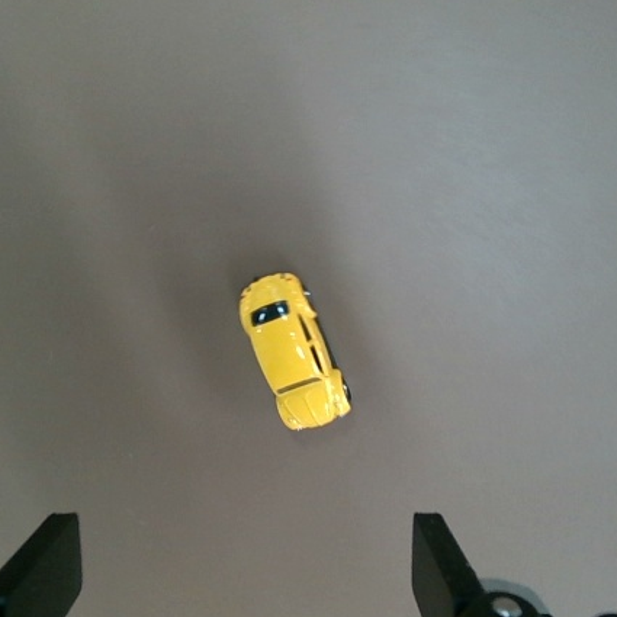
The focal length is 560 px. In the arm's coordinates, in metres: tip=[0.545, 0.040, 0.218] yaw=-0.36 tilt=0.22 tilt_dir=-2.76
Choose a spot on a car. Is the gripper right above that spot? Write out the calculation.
Car: at (293, 352)
Where the gripper would land: (317, 336)
Offset right in the picture ≈ -0.012 m
Offset up in the picture ≈ -0.007 m
Picture right, in the arm's axes = (cos(yaw), sin(yaw)) = (cos(-0.36), sin(-0.36)) = (0.936, -0.352)
Picture up, in the arm's axes = (-sin(yaw), cos(yaw)) = (0.352, 0.936)
Move = offset right × picture right + offset up × picture up = -0.012 × (0.936, -0.352) + (-0.007) × (0.352, 0.936) = (-0.014, -0.002) m
Target = tip + move = (0.545, 0.040) + (-0.014, -0.002) = (0.531, 0.038) m
Length of the move = √((-0.014)² + (-0.002)²) = 0.014 m
Lined up (within 0.02 m)? 0.014 < 0.02, so yes
